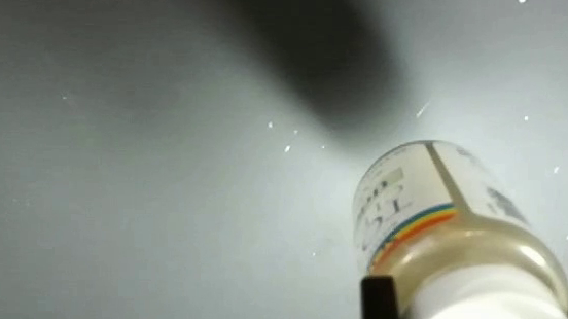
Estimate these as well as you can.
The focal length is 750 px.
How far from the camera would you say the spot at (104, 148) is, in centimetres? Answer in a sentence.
Relative to the camera, the spot at (104, 148) sits at a depth of 34.9 centimetres.
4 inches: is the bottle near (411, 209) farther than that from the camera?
yep
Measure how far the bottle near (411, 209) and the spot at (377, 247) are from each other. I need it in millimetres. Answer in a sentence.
The real-world distance between the bottle near (411, 209) and the spot at (377, 247) is approximately 13 millimetres.
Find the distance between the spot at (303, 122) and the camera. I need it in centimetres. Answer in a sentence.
The camera sees the spot at (303, 122) at a depth of 34.5 centimetres.
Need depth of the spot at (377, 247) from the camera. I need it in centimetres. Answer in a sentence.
The spot at (377, 247) appears at a camera distance of 18.3 centimetres.
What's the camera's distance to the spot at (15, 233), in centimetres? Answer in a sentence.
The spot at (15, 233) lies at roughly 35.8 centimetres from the camera.
